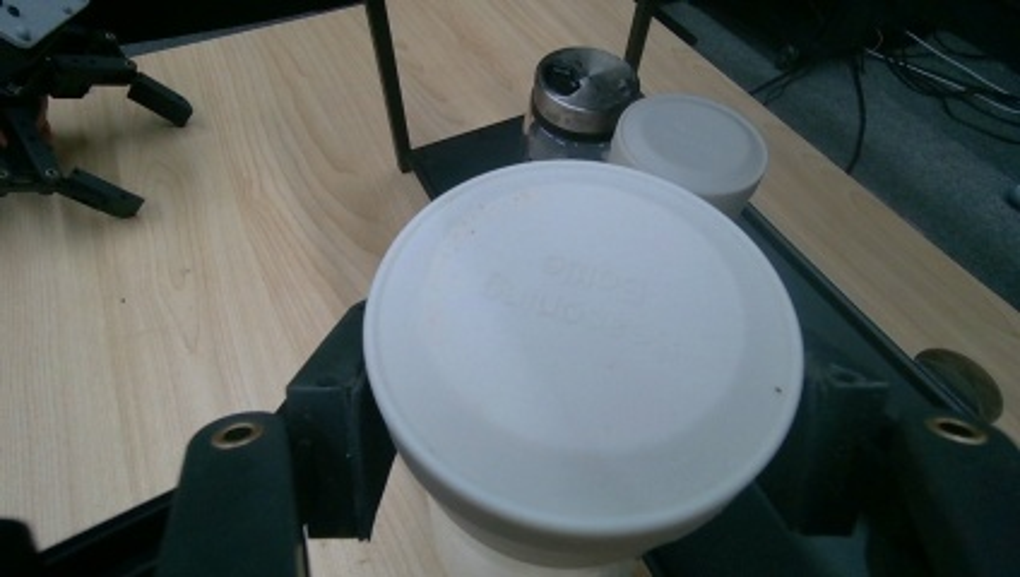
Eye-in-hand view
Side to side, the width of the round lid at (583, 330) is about 5.9 centimeters.
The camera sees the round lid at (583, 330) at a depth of 7.3 centimeters.
